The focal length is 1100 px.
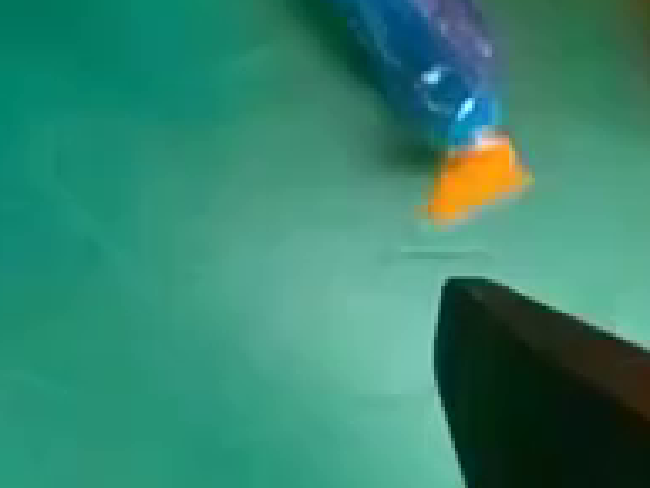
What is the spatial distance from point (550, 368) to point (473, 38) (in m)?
0.070

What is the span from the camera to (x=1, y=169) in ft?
0.456

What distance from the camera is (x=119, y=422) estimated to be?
15.8 centimetres

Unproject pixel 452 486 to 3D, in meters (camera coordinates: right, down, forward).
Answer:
(0.019, 0.038, 0.184)

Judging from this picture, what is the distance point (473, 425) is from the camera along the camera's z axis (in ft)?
0.344

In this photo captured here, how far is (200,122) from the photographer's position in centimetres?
14.8

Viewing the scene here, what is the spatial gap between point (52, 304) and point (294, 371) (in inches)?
1.52

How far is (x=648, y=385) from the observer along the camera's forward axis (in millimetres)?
89

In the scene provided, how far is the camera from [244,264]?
0.517 feet

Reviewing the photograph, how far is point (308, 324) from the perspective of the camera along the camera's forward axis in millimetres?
165

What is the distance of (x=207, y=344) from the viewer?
159 mm

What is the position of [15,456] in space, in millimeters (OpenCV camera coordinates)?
(-44, 30, 153)

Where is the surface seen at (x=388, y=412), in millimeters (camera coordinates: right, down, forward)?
(9, 25, 175)

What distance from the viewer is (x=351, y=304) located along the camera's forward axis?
0.547ft

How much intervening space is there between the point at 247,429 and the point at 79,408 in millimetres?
26

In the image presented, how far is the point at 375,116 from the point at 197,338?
41mm
